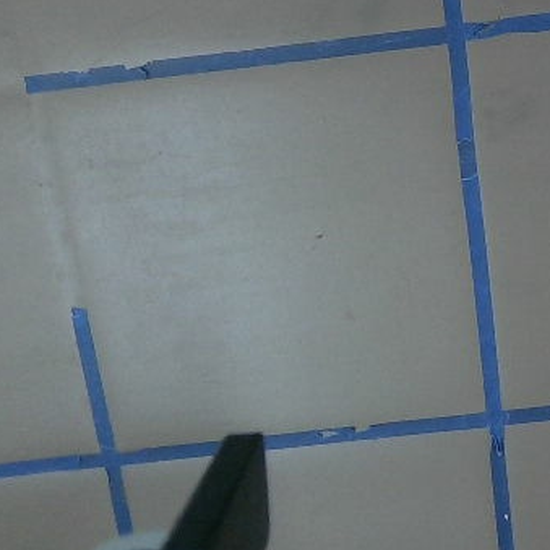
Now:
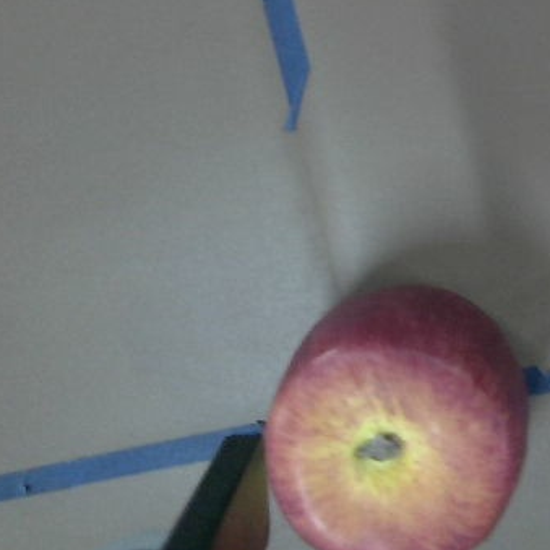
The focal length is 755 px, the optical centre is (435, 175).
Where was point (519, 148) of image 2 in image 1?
out of view
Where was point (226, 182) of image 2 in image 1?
out of view
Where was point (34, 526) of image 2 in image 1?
out of view
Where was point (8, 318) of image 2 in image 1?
out of view
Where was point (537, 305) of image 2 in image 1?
[126, 29]
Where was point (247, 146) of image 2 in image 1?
out of view
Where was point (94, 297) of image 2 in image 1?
out of view
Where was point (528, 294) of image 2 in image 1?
[121, 21]
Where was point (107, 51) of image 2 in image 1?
out of view
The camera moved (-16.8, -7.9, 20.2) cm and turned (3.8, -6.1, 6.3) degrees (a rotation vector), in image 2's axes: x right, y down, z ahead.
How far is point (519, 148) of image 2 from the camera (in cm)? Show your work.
Match in image 1: out of view, so can't triangulate
Depth ≈ 24.0 cm
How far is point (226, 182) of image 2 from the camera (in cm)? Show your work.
Match in image 1: out of view, so can't triangulate
Depth ≈ 25.0 cm
